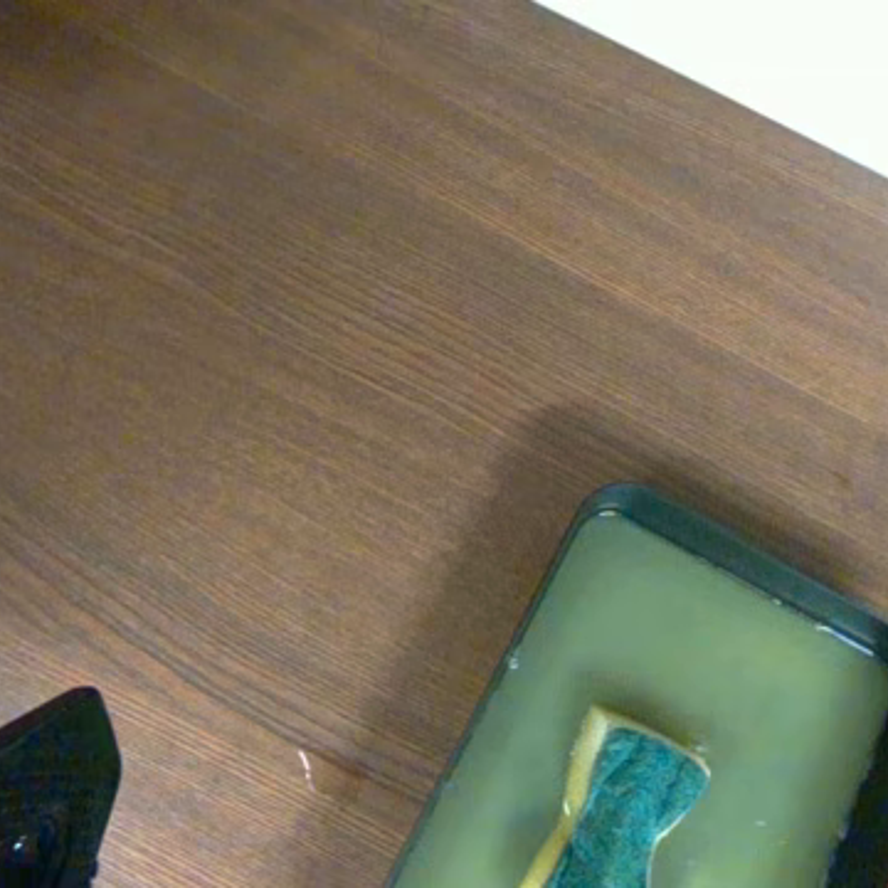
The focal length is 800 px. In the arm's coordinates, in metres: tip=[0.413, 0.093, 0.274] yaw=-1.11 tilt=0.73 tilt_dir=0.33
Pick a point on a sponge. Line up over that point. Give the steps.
Sponge: pixel (637, 778)
Where the gripper would land: (442, 682)
Gap right in the image ≈ 0.081 m
Gap up in the image ≈ -0.037 m
Image right, in the arm's axes = (cos(yaw), sin(yaw)) = (cos(-1.11), sin(-1.11)) = (0.445, -0.896)
Image up, in the arm's axes = (-sin(yaw), cos(yaw)) = (0.896, 0.445)
Move = gap right × image right + gap up × image up = 0.081 × (0.445, -0.896) + (-0.037) × (0.896, 0.445) = (0.003, -0.089) m
Goal = tip + move = (0.413, 0.093) + (0.003, -0.089) = (0.416, 0.004) m
Length of the move = √(0.003² + (-0.089)²) = 0.089 m
Lined up before the move (within 0.02 m)? 0.089 ≥ 0.02, so no
